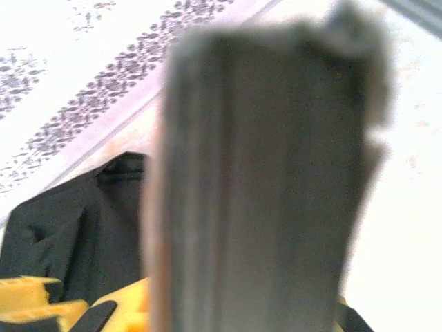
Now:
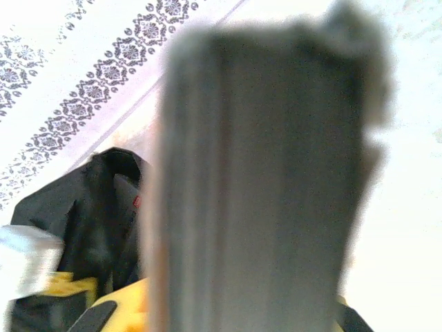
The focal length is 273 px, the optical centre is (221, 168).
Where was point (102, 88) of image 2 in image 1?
[101, 99]
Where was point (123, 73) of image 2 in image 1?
[123, 85]
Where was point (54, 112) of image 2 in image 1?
[52, 118]
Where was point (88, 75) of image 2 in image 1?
[88, 85]
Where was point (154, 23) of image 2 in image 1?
[157, 42]
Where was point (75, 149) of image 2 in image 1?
[69, 155]
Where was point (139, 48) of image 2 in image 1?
[141, 64]
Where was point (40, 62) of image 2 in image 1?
[43, 70]
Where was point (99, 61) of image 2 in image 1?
[100, 73]
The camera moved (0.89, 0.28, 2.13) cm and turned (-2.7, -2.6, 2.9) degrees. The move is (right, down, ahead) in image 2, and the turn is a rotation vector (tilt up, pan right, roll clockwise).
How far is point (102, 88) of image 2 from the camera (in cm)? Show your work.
In image 1: (101, 99)
Lens distortion: small
Without the rotation = (101, 99) rotated by (2.7, 2.6, -2.9) degrees = (111, 92)
Parallax in x = 111 - 102 = 9 px, too small to triangulate
Depth by eye: about 57.3 cm
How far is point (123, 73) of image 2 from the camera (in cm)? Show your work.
In image 1: (123, 85)
Lens distortion: small
Without the rotation = (123, 85) rotated by (2.7, 2.6, -2.9) degrees = (131, 77)
Parallax in x = 131 - 123 = 8 px, too small to triangulate
Depth by eye: about 56.0 cm
